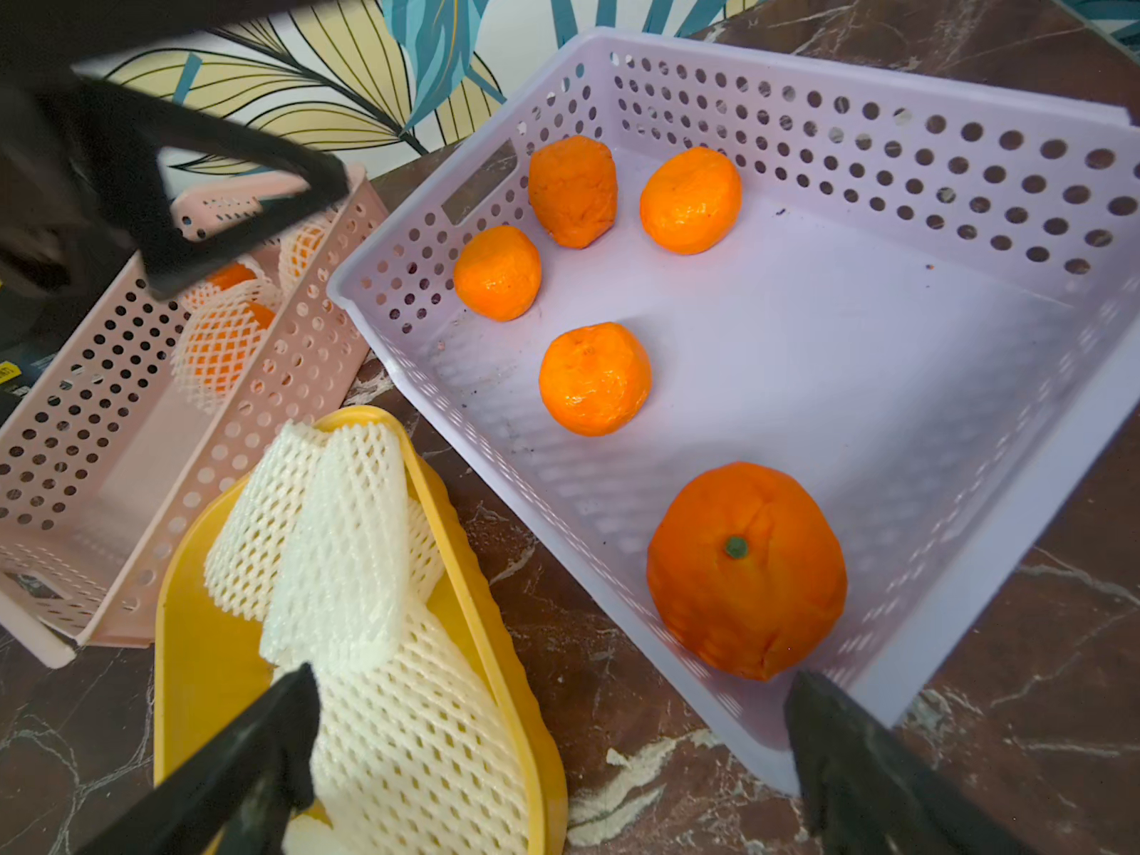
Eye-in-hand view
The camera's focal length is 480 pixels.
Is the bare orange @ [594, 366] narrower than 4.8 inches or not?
yes

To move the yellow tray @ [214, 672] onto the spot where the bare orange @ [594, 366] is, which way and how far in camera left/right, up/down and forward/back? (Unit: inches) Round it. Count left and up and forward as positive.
-8, +6, +0

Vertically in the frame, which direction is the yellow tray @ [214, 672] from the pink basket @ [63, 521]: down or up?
down

